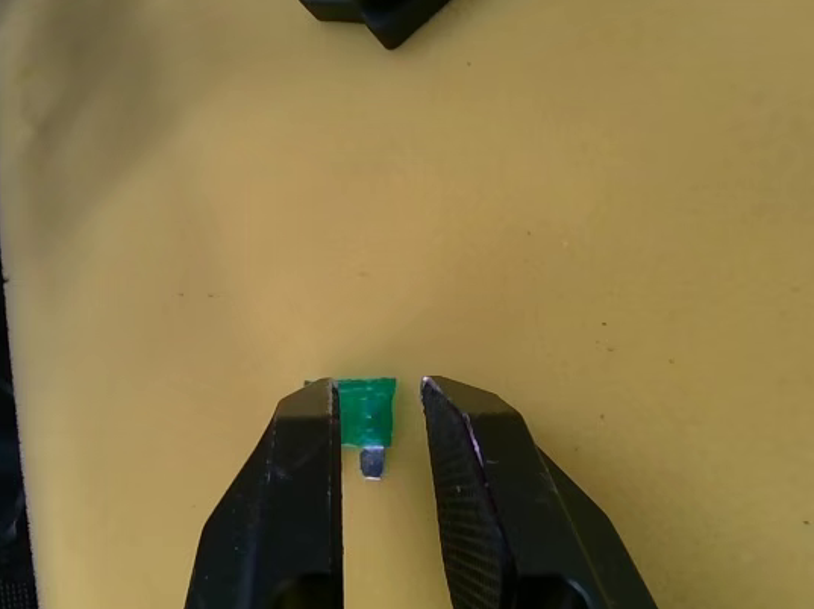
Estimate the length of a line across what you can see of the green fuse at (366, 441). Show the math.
True size: about 1.7 cm
Edges: (366, 379), (366, 477)
Size in the image = 477 - 379 = 98 px
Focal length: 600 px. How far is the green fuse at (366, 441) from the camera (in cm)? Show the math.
Distance from the camera = focal length * true size / size in the image = 600 * 1.7 / 98 = 10.4 cm
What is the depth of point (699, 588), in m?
0.075
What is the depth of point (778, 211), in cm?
7.8
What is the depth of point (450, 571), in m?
0.085
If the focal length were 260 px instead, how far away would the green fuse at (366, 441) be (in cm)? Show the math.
Distance from the camera = focal length * true size / size in the image = 260 * 1.7 / 98 = 4.5 cm
